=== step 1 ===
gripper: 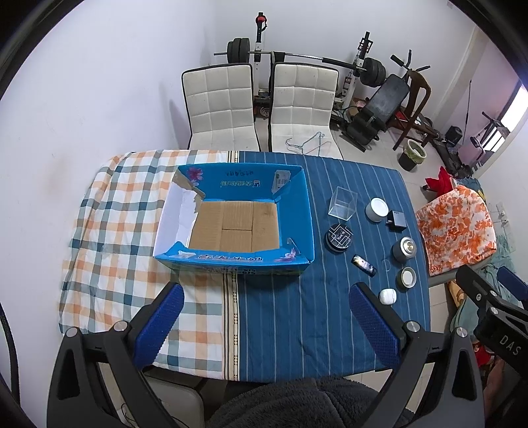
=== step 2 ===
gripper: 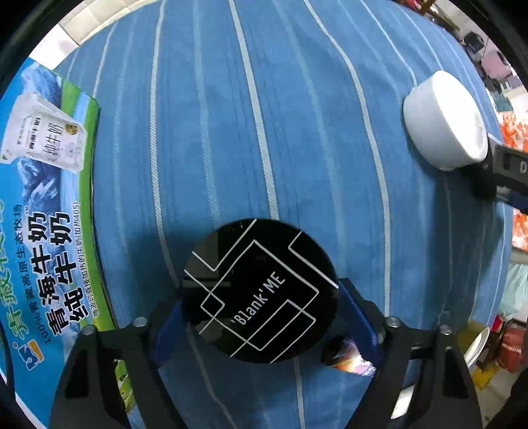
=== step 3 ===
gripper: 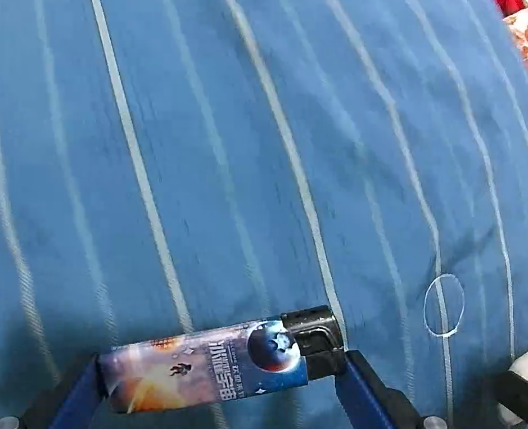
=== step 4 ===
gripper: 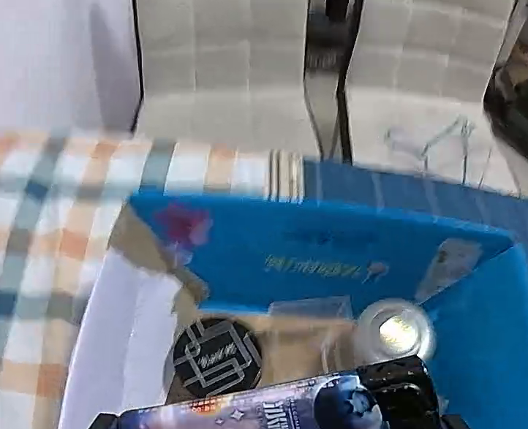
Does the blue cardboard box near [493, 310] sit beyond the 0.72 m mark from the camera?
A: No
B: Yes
A
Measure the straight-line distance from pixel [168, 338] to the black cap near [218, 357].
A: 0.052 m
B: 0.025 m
A
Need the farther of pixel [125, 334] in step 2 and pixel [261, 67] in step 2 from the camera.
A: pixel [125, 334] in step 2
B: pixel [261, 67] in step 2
B
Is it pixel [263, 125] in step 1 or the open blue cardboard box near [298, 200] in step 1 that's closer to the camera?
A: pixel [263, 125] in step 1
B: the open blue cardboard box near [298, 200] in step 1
B
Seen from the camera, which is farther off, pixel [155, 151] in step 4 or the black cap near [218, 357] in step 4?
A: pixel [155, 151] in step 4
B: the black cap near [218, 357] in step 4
A
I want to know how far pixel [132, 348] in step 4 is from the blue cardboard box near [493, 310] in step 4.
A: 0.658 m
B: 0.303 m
B
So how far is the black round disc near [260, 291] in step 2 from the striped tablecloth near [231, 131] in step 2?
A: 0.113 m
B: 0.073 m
B
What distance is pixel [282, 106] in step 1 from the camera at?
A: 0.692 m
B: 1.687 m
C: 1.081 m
C
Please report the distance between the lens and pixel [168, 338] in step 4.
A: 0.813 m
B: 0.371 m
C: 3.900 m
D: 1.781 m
B
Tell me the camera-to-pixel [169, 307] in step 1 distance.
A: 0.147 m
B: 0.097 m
B
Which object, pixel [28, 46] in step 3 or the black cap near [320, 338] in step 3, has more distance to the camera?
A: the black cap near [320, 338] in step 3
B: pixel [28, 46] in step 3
B
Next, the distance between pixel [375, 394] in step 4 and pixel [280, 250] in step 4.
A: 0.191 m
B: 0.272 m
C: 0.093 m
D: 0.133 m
B
